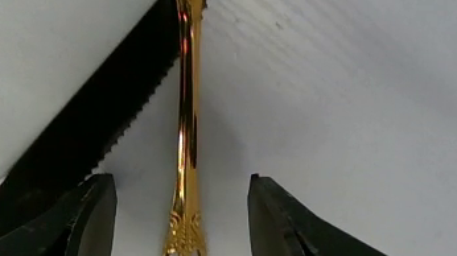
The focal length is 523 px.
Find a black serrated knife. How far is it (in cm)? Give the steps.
Location: (78, 129)
Endpoints: (56, 118), (103, 157)
Span in pixels = √((103 − 56)² + (157 − 118)²) = 61 px
Actual span ≈ 1.8 cm
Depth = focal length × actual span ÷ span in pixels = 523 × 1.8 ÷ 61 = 15.4 cm
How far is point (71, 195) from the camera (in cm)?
12.3
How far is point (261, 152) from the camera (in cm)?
15.6
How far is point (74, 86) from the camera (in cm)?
13.6
